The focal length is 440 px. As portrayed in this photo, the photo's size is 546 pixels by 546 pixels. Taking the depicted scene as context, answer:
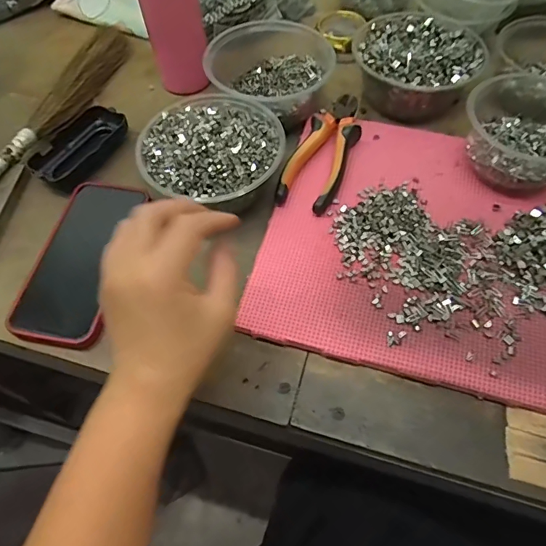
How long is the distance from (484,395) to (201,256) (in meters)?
0.237

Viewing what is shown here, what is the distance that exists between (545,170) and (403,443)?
0.273 m

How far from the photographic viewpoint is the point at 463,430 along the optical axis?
0.333 m

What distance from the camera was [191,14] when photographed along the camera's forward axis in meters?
0.463

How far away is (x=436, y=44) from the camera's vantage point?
1.610ft

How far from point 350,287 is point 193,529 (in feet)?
2.515

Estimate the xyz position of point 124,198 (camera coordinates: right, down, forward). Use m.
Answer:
(-0.149, -0.074, 0.443)

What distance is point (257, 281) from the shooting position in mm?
385

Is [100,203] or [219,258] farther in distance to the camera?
[100,203]

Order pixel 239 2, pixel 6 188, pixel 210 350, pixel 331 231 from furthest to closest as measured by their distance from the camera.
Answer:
1. pixel 239 2
2. pixel 6 188
3. pixel 331 231
4. pixel 210 350

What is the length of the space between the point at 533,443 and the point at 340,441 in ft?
0.459

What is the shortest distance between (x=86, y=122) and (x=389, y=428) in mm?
439

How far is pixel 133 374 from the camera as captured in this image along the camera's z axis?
0.254 m

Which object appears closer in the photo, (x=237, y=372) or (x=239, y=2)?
(x=237, y=372)

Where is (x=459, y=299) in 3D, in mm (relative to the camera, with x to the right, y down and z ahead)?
(154, 22, 368)

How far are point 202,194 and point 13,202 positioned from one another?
8.14 inches

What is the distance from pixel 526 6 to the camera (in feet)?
1.877

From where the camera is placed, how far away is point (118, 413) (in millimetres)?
251

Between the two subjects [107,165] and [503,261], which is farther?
[107,165]

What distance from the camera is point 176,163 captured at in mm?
393

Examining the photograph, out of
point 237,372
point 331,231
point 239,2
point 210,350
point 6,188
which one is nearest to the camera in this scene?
point 210,350

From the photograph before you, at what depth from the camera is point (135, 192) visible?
17.53 inches

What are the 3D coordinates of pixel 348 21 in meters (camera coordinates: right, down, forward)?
(0.093, -0.310, 0.546)
